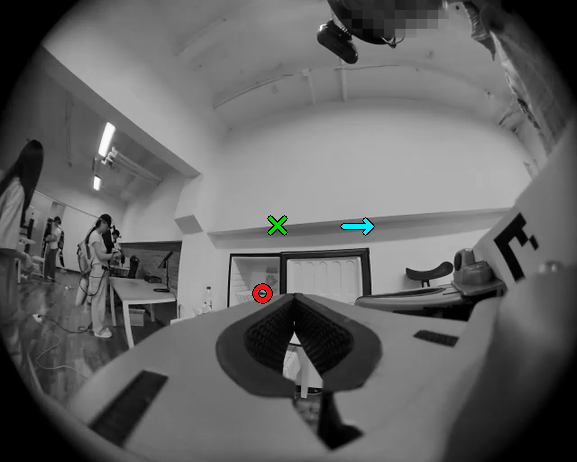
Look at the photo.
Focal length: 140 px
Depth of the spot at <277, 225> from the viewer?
103.8 centimeters
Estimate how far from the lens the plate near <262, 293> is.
79.5 centimeters
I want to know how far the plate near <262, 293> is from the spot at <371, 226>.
92.7 centimeters
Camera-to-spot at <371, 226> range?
96.5 centimeters
